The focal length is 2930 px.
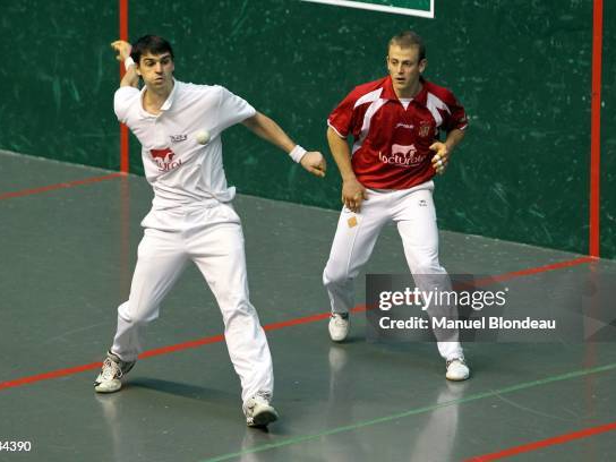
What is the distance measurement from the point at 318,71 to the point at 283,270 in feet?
8.89

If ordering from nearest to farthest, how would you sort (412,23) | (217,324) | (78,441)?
(78,441) < (217,324) < (412,23)

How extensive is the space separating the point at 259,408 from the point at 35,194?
9.21 m

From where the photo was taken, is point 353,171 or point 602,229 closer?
point 353,171

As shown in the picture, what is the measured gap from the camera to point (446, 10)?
2036cm

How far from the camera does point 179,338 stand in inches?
671

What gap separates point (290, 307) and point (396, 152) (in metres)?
2.21

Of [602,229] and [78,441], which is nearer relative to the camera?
[78,441]

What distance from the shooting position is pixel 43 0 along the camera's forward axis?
24.5 metres

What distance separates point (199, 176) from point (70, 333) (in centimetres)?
272

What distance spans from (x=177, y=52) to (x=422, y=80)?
7.30m

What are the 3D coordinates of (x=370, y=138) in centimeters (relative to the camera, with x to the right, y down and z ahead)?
(35, -51, 1624)

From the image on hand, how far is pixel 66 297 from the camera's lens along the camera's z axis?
1843 centimetres

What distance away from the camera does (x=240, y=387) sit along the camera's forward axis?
612 inches

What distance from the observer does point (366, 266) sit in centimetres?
1944

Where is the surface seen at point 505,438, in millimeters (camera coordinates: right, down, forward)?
(952, 1001, 14139)

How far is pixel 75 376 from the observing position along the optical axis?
624 inches

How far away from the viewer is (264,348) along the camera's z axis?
14471 mm

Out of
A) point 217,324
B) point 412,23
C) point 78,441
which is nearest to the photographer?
point 78,441

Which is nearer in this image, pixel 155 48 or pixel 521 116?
pixel 155 48

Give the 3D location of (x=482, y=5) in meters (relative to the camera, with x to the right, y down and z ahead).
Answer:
(1.20, -1.54, 20.06)

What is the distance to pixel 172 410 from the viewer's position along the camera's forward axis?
14.9 m

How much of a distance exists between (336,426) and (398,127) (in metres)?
2.21
